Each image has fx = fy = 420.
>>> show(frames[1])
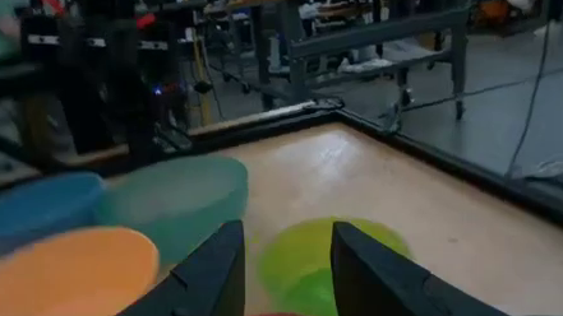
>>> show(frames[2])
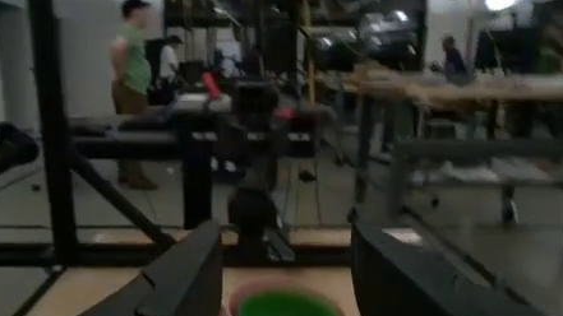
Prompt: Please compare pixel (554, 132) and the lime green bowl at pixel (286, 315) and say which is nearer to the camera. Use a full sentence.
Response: Checking pixel (554, 132) against the lime green bowl at pixel (286, 315), the one with less depth is the lime green bowl at pixel (286, 315).

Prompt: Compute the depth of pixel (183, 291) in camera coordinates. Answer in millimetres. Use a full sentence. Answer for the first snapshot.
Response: Looking through the camera, pixel (183, 291) is about 65 mm away.

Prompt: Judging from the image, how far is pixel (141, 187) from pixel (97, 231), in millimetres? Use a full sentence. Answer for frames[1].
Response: The 3D distance between pixel (141, 187) and pixel (97, 231) comes to 129 mm.

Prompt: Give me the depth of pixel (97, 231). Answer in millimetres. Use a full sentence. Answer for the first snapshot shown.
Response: In camera coordinates, pixel (97, 231) has a depth of 371 mm.

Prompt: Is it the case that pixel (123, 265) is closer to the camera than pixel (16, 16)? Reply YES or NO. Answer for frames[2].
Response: YES

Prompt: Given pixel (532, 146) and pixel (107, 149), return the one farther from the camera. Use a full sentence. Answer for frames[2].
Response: Between pixel (532, 146) and pixel (107, 149), the greater distance from the camera belongs to pixel (532, 146).

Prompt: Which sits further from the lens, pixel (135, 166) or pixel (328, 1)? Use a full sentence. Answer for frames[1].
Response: In terms of distance to the camera, between pixel (328, 1) and pixel (135, 166) the larger belongs to pixel (328, 1).

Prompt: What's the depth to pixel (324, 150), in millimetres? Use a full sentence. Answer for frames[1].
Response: The range from the camera to pixel (324, 150) is 662 mm.

